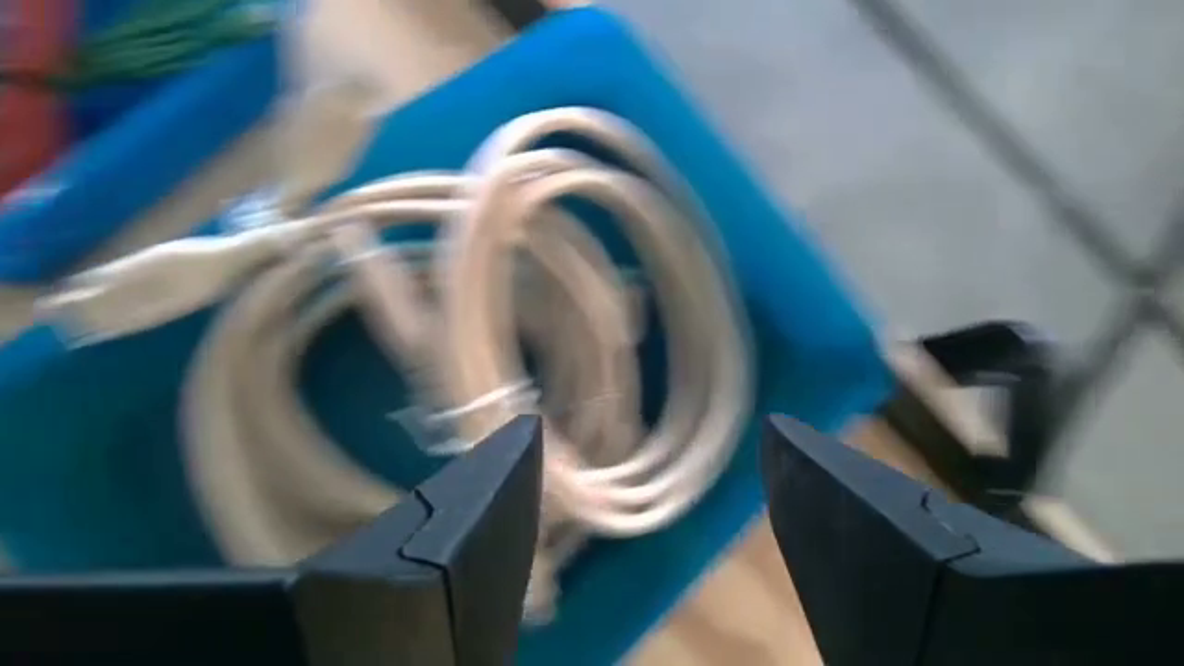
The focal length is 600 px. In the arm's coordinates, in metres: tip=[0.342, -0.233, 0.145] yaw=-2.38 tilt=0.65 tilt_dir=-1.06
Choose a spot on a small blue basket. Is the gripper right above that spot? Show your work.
Small blue basket: at (97, 505)
Spot straight below the gripper: (579, 462)
Offset right in the picture ≈ -0.157 m
Offset up in the picture ≈ -0.016 m
Picture right, in the arm's axes = (cos(yaw), sin(yaw)) = (cos(-2.38), sin(-2.38)) = (-0.724, -0.690)
Picture up, in the arm's axes = (-sin(yaw), cos(yaw)) = (0.690, -0.724)
Move = offset right × picture right + offset up × picture up = -0.157 × (-0.724, -0.690) + (-0.016) × (0.690, -0.724) = (0.103, 0.120) m
New position = tip + move = (0.342, -0.233) + (0.103, 0.120) = (0.445, -0.113) m
Distance to move = √(0.103² + 0.120²) = 0.158 m
Lined up (within 0.02 m)? 0.158 ≥ 0.02, so no
